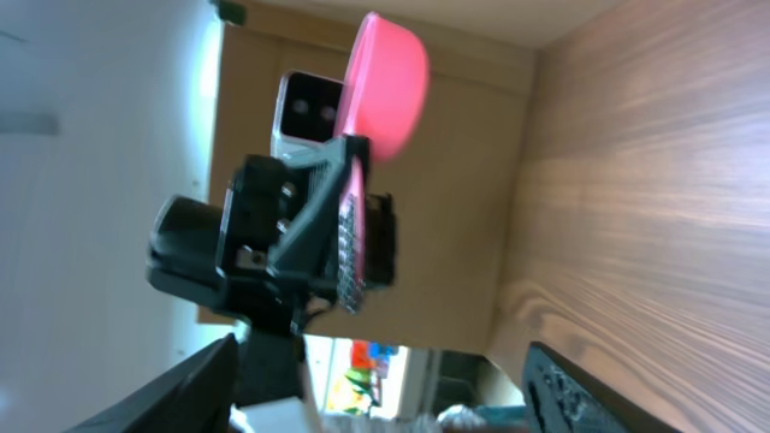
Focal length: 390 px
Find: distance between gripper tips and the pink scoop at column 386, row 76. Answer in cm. 12.0
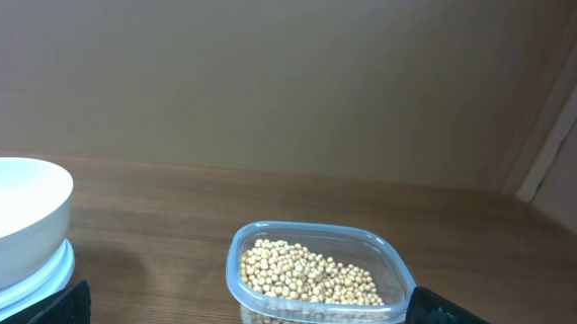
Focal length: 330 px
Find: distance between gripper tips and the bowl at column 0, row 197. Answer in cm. 37.4
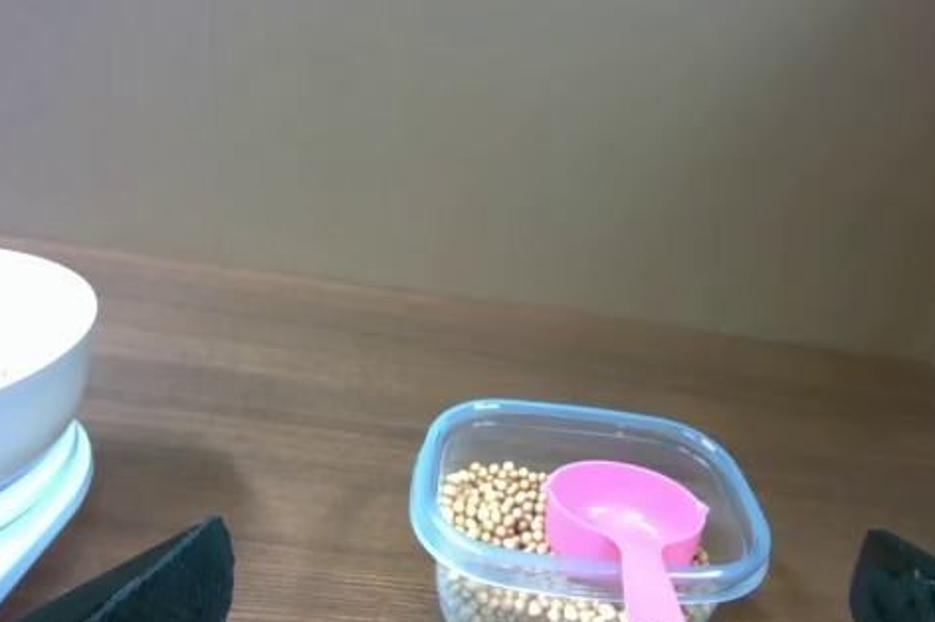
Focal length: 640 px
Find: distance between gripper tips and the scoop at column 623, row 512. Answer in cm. 24.0
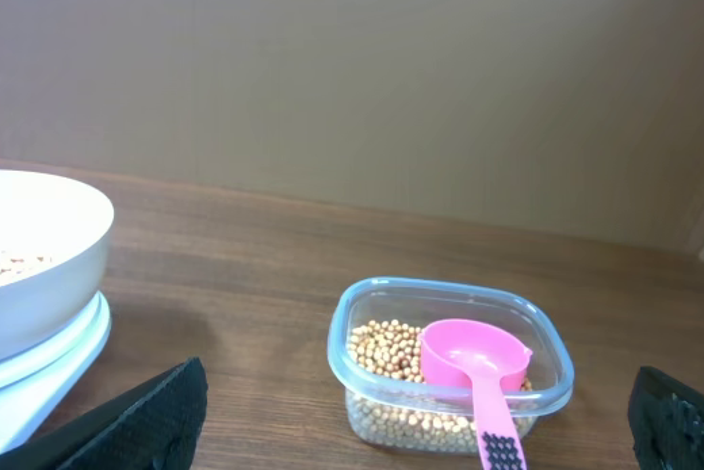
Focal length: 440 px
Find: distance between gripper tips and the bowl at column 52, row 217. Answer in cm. 36.8
